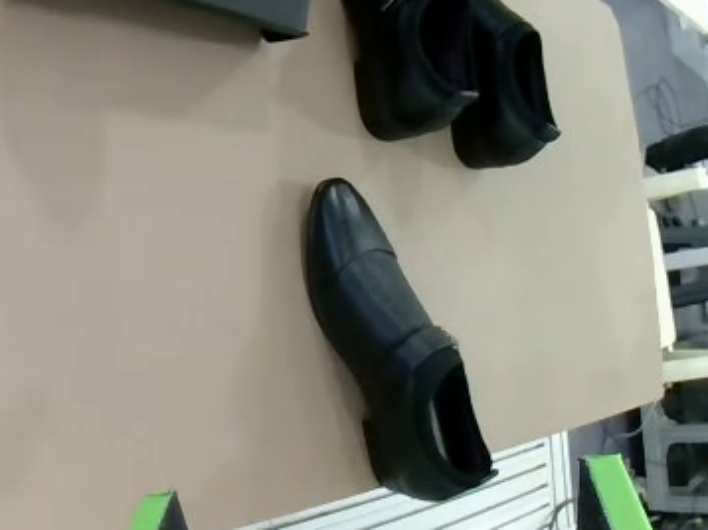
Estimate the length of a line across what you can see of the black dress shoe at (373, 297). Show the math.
Real span ≈ 26.4 cm
Endpoints: (329, 180), (448, 494)
Span in the image = √((448 − 329)² + (494 − 180)²) = 336 px
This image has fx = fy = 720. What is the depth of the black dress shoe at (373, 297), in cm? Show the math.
Depth = focal length × real span ÷ span in the image = 720 × 26.4 ÷ 336 = 56.6 cm
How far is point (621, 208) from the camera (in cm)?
95.0
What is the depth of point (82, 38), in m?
0.455
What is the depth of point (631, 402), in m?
0.917
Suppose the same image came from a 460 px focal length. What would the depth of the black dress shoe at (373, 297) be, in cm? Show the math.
Depth = focal length × real span ÷ span in the image = 460 × 26.4 ÷ 336 = 36.1 cm
